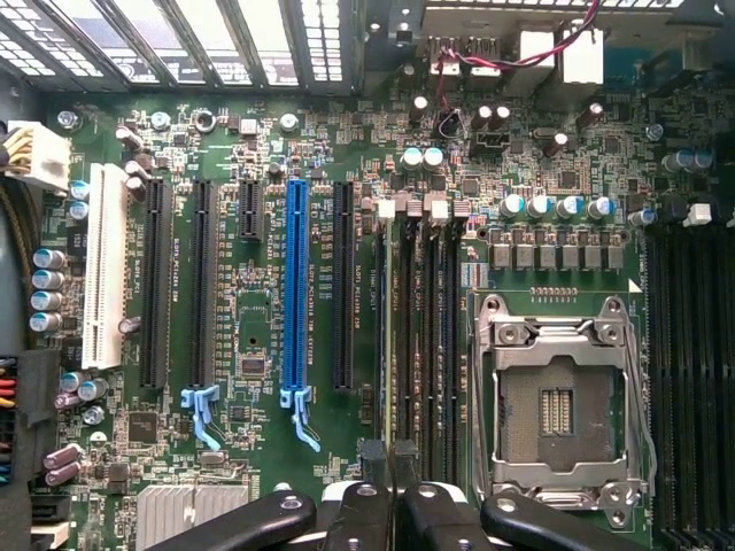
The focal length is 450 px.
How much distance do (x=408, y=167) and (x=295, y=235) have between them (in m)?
0.060

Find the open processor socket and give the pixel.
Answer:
(558, 401)

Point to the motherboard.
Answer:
(252, 343)

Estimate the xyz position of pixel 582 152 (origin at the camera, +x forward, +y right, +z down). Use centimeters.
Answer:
(21.2, 10.2, -6.1)

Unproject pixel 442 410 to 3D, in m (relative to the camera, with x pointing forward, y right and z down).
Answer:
(0.201, 0.034, 0.058)

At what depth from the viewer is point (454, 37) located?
194 millimetres

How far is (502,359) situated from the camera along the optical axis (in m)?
0.197

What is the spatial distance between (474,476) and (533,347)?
0.063 metres

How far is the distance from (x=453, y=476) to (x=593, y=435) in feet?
0.217

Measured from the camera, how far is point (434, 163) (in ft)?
0.659

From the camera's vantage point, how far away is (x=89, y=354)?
186mm

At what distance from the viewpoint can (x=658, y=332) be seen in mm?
207

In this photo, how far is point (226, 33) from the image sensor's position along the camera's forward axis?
0.166m

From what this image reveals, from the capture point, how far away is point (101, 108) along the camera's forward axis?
0.207m

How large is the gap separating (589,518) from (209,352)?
18.6cm

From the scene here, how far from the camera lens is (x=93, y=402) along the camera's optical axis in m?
0.199
